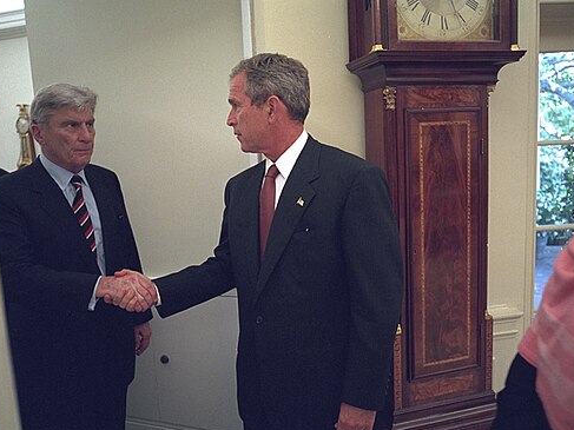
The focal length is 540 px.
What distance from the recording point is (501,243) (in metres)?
2.13

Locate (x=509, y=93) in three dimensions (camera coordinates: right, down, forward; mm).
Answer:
(834, -454, 2025)

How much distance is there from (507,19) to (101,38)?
154 centimetres

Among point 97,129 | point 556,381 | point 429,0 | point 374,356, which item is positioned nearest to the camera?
point 556,381

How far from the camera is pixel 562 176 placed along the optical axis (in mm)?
2462

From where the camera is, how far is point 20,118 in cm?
283

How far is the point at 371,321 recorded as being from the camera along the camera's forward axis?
50.3 inches

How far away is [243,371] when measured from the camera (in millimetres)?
1440

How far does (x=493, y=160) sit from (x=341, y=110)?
660mm

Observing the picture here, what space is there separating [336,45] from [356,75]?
0.12 metres

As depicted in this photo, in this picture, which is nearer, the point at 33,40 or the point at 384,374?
the point at 384,374

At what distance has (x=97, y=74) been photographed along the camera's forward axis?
7.32ft

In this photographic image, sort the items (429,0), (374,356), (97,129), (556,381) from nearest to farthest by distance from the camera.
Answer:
(556,381) → (374,356) → (429,0) → (97,129)

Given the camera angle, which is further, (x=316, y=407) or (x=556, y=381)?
(x=316, y=407)

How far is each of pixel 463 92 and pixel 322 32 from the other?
1.66 feet

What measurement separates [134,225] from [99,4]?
3.01ft

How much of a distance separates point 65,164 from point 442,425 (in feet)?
5.01

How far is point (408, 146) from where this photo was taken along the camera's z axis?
170 centimetres

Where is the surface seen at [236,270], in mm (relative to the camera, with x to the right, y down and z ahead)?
(-135, 148, 1430)

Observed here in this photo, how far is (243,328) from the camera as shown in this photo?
143 cm

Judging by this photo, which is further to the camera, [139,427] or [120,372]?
[139,427]

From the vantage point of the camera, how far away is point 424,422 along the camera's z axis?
1.86 meters

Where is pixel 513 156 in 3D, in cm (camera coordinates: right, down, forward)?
(87, -23, 208)
